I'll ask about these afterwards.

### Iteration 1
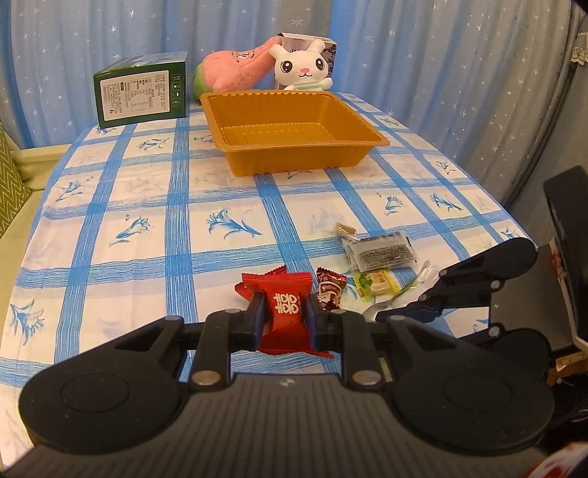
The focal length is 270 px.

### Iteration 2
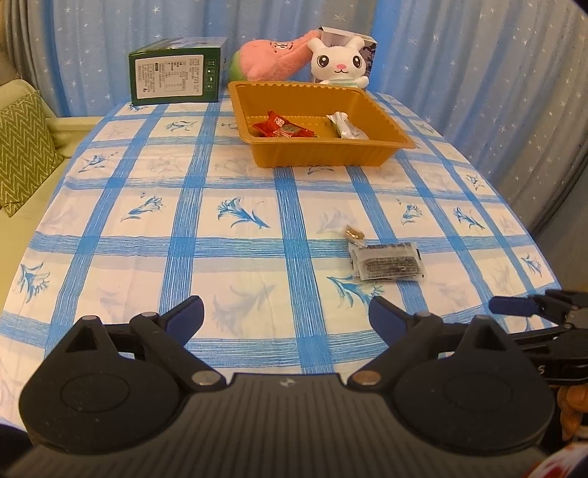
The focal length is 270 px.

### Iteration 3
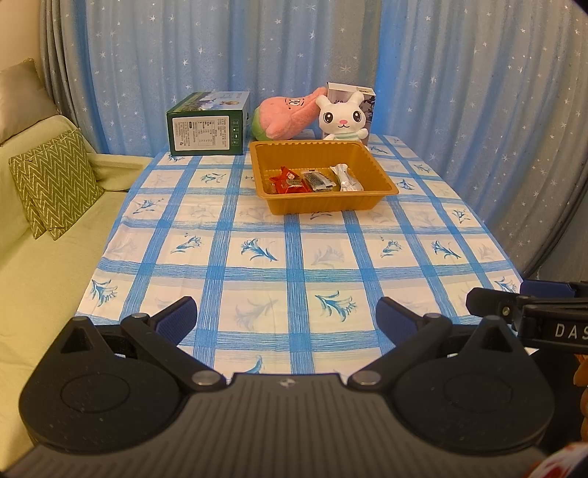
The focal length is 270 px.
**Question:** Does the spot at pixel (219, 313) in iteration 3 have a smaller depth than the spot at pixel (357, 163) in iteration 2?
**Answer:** yes

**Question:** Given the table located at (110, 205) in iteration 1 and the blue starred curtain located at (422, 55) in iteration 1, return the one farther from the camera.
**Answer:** blue starred curtain

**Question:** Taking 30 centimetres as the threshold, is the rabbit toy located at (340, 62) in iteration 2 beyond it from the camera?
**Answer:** yes

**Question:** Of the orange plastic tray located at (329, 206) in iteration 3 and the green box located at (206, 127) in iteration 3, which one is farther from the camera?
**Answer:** green box

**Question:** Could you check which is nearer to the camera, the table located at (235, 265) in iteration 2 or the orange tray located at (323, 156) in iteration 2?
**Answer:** table

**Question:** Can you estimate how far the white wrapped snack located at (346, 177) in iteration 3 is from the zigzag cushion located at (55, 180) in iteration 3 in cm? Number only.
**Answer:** 111.6

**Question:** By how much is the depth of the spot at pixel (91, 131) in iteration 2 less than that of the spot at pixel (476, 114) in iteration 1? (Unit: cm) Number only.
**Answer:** 47.5

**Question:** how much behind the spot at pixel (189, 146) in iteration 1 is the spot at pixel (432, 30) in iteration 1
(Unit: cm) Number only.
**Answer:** 20.9

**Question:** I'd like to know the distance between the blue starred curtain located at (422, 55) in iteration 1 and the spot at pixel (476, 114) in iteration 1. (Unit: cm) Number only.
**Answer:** 39.4

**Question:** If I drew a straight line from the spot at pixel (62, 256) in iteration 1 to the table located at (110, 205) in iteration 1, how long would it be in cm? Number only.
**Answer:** 9.7

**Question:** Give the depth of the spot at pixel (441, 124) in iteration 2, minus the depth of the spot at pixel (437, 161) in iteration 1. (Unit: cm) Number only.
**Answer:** 28.0

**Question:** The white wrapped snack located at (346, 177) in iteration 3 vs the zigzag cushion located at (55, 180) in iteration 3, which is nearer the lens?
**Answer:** white wrapped snack

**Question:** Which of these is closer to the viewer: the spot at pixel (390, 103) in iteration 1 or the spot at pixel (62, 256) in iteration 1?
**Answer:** spot at pixel (62, 256) in iteration 1

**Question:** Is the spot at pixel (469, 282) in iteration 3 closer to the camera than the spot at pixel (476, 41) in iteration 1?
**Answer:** yes

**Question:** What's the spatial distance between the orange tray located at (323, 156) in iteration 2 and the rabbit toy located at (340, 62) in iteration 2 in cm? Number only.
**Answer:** 27.9

